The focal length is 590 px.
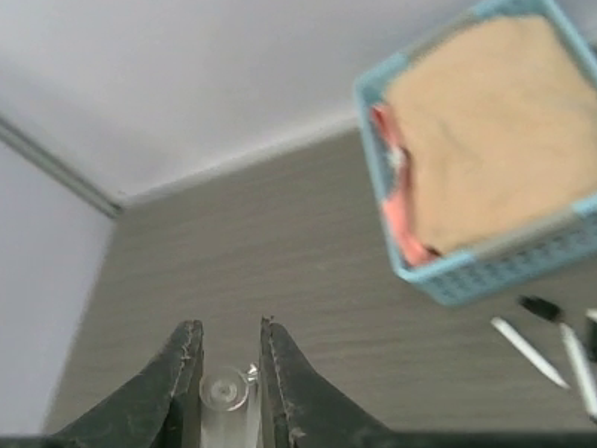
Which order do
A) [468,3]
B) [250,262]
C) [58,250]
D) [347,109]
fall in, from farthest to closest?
[58,250]
[347,109]
[250,262]
[468,3]

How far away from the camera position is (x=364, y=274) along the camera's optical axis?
0.643 metres

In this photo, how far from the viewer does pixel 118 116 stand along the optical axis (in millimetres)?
895

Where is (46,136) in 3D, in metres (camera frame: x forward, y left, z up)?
(0.957, 0.424, 0.149)

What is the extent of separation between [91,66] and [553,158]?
0.609 m

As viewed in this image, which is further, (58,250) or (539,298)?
(58,250)

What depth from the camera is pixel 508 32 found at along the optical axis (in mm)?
611

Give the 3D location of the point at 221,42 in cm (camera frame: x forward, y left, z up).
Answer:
(75.2, 9.9, 23.0)

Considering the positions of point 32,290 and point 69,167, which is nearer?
point 32,290

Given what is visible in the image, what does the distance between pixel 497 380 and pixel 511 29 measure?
0.344 metres

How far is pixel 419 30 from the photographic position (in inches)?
27.71

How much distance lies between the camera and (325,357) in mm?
611

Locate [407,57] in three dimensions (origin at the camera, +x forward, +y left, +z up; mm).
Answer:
(676, -119, 184)

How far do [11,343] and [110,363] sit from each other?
0.188 metres

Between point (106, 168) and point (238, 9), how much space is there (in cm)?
43.5

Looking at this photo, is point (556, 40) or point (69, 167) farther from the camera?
point (69, 167)

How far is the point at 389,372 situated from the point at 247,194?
37.4cm

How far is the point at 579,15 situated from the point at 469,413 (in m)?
0.434

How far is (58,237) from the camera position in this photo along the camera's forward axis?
0.981 metres

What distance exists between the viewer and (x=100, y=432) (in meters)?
0.074

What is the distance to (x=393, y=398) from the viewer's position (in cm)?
54.3

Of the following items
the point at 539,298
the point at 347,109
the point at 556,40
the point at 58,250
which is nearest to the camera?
the point at 539,298

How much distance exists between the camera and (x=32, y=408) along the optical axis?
869 millimetres
